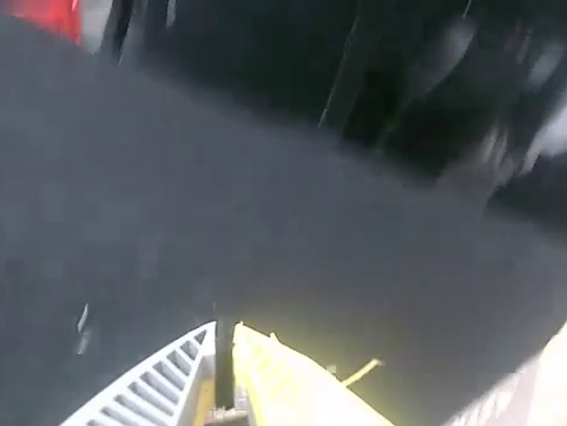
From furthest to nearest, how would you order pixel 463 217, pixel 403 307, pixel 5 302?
pixel 463 217 → pixel 403 307 → pixel 5 302

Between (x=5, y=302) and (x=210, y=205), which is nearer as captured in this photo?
(x=5, y=302)

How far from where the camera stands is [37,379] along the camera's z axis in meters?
0.298

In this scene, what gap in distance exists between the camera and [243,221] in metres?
0.387

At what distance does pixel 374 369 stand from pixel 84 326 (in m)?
0.180

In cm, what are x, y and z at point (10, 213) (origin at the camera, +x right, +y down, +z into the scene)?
(-18.4, 0.0, 36.1)

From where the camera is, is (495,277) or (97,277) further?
(495,277)

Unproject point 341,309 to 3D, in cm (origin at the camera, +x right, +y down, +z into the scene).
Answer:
(3.9, 6.4, 35.6)

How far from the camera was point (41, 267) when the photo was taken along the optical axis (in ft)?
1.114

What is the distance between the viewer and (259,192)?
0.407 m

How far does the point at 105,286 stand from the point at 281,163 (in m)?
0.167

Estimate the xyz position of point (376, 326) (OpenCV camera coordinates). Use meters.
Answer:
(0.061, 0.075, 0.352)

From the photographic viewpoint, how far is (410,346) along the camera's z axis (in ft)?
1.138

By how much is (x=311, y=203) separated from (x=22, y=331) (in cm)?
21.3

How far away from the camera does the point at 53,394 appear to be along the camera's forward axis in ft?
0.967

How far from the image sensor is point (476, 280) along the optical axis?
0.388 m

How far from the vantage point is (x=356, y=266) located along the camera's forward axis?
0.379m

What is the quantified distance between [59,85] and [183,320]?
0.238 meters

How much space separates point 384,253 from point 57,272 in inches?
8.82

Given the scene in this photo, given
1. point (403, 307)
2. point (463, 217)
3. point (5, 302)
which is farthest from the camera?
point (463, 217)

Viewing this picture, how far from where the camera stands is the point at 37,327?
0.315 metres

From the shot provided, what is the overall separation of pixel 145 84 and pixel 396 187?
0.751 feet
